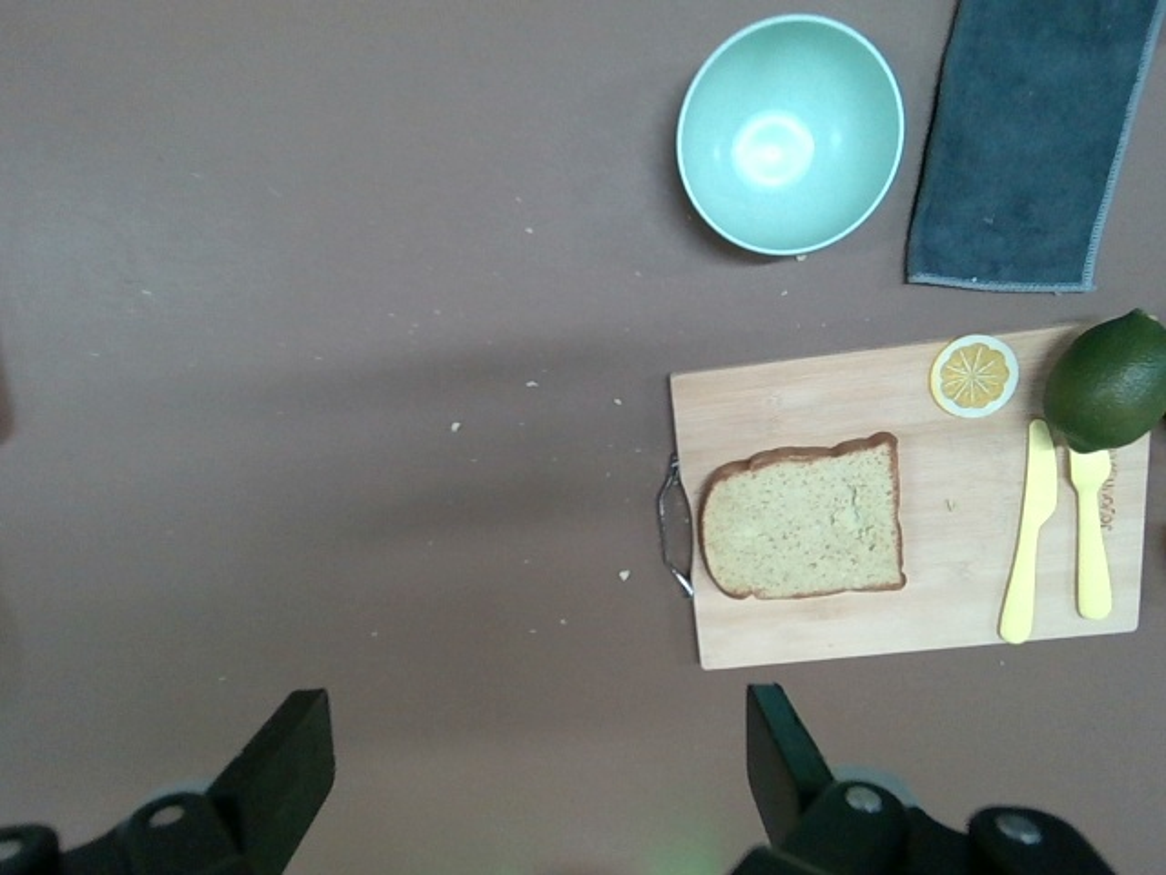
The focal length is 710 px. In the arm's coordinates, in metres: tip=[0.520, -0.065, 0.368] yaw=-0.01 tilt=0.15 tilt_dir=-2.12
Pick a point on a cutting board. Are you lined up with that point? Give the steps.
Cutting board: pixel (961, 465)
Going straight down, the gripper lands at: (605, 401)
Error right in the image ≈ 0.252 m
Error up in the image ≈ -0.043 m
Image right, in the arm's axes = (cos(yaw), sin(yaw)) = (cos(-0.01), sin(-0.01)) = (1.000, -0.010)
Image up, in the arm's axes = (-sin(yaw), cos(yaw)) = (0.010, 1.000)
Move = error right × image right + error up × image up = 0.252 × (1.000, -0.010) + (-0.043) × (0.010, 1.000) = (0.252, -0.046) m
Target = tip + move = (0.520, -0.065) + (0.252, -0.046) = (0.772, -0.111) m
Distance to move = √(0.252² + (-0.046)²) = 0.256 m
Lined up (within 0.02 m)? 0.256 ≥ 0.02, so no
